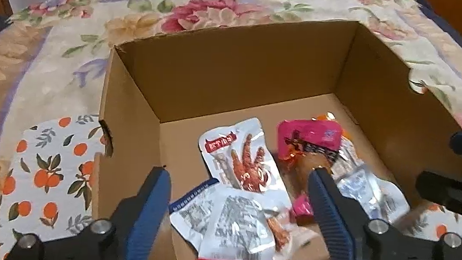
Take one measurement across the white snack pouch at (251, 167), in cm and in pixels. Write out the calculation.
Actual size ≈ 6.3 cm
Endpoints: (219, 180), (273, 159)
Size in the image = √((273 − 219)² + (180 − 159)²) = 58 px
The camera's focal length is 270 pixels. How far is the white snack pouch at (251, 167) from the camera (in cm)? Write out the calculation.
Distance = focal length × actual size / size in the image = 270 × 6.3 / 58 = 29.3 cm
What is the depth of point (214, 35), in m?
0.289
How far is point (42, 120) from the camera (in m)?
0.356
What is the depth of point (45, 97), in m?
0.396
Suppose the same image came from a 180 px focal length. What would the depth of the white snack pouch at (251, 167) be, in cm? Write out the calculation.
Distance = focal length × actual size / size in the image = 180 × 6.3 / 58 = 19.6 cm
